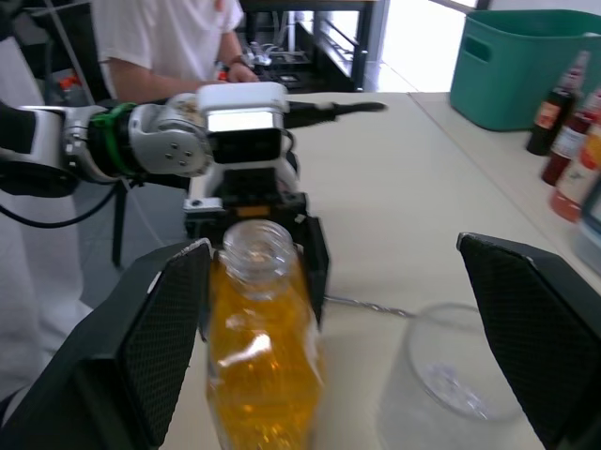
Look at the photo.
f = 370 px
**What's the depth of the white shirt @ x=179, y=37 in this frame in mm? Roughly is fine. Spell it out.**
eight hundred fifty-eight millimetres

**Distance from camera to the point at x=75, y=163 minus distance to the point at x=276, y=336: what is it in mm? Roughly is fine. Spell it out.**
one hundred forty-three millimetres

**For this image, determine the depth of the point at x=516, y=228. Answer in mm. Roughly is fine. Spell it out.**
four hundred thirteen millimetres

